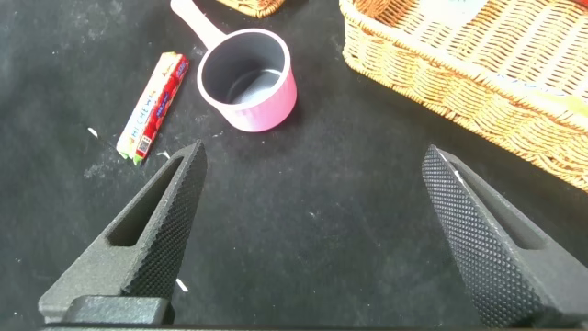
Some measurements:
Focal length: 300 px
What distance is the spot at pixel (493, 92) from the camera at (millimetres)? 205 millimetres
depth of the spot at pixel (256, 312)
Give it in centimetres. 24.8 centimetres
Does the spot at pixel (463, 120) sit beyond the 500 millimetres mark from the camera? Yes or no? no
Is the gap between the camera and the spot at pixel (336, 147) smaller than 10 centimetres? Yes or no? no
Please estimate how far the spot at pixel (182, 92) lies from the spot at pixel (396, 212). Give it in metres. 0.266 metres
